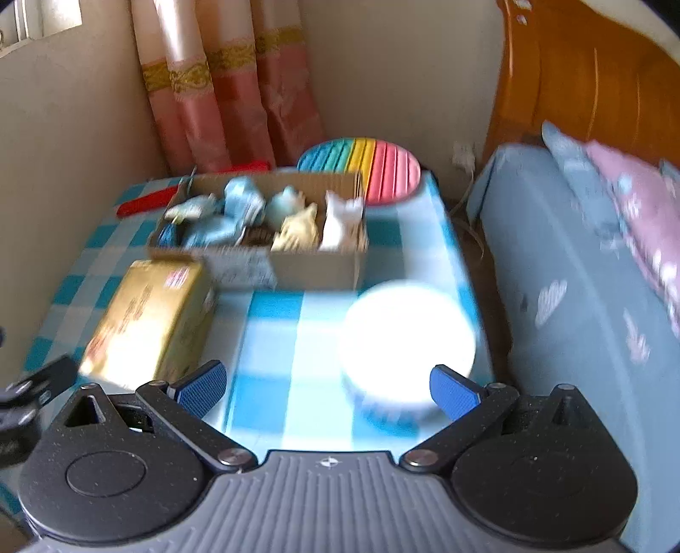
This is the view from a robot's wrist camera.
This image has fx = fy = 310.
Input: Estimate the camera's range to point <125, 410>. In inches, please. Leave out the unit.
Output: 2.8
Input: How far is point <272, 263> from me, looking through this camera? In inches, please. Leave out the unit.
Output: 11.6
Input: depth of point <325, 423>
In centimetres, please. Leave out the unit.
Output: 24.5
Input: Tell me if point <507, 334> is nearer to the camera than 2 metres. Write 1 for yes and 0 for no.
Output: 1
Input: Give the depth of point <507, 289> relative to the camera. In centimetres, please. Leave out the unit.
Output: 79.2
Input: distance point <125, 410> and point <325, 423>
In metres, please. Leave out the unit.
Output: 0.196
